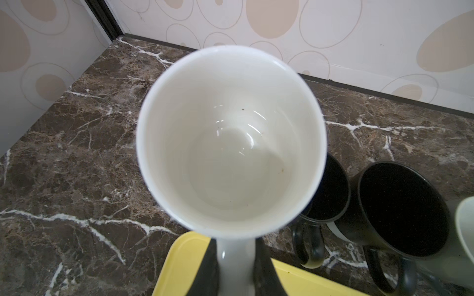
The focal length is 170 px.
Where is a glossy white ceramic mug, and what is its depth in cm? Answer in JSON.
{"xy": [223, 91], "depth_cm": 9.4}
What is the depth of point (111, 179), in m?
0.284
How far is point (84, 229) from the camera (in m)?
0.252
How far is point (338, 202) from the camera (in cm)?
19.1
